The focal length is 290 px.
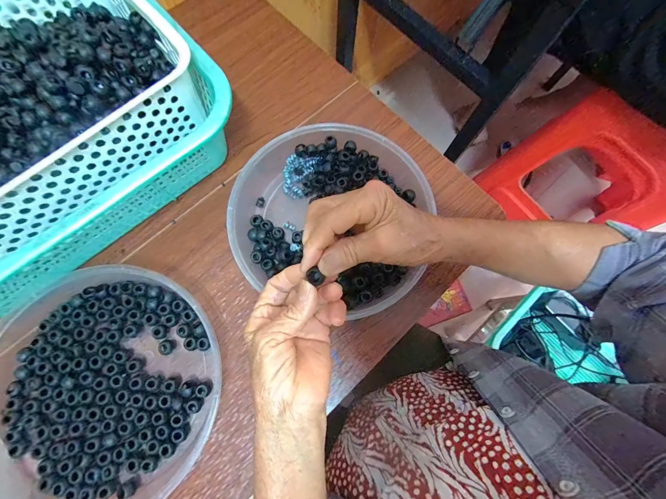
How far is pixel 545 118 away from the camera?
886mm

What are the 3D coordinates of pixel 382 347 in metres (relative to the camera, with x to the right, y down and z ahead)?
(0.056, 0.110, 0.323)

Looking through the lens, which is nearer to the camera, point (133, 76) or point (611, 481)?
point (611, 481)

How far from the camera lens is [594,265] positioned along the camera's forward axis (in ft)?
0.81

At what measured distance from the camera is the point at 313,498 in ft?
0.72

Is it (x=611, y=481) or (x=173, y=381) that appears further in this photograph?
(x=173, y=381)

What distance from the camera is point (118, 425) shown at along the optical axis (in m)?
0.28

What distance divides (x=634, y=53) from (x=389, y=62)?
708 mm

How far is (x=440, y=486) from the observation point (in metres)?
0.23

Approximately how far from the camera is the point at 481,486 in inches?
8.56

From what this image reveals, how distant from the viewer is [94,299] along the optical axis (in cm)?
31.7

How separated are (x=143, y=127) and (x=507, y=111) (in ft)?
3.50

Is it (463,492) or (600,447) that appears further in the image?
(463,492)

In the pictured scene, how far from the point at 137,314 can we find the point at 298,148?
0.869 ft

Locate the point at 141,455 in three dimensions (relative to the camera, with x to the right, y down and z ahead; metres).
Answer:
(-0.188, 0.202, 0.281)

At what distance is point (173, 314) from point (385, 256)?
24.7 cm

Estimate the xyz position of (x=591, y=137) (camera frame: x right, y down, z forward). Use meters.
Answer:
(0.520, -0.225, 0.576)

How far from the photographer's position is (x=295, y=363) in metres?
0.22

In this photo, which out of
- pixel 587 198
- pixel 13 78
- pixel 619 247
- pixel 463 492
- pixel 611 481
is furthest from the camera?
pixel 587 198

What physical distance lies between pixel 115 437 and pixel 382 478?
26.7cm

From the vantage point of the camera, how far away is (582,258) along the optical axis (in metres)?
0.24

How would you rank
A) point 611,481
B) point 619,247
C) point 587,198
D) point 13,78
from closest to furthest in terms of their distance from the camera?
1. point 611,481
2. point 619,247
3. point 13,78
4. point 587,198

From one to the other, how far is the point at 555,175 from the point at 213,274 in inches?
48.04
